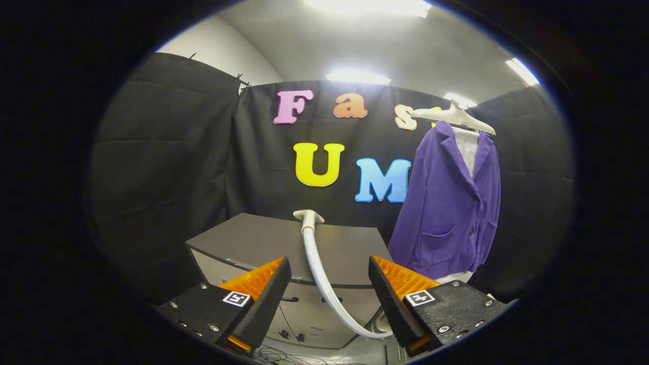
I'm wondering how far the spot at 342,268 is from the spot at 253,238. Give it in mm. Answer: approx. 277 millimetres
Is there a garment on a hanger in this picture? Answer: Yes, a garment is hanging from a hanger on the right.
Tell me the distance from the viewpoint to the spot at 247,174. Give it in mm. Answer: approx. 929 millimetres
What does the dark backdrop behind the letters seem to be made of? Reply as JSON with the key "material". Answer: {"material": "fabric"}
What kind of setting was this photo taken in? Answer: It was taken indoors, in a room with ceiling lights and black curtains hung around the area.
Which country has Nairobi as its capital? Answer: Nairobi is the capital of Kenya.
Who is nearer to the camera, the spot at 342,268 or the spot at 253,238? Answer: the spot at 342,268
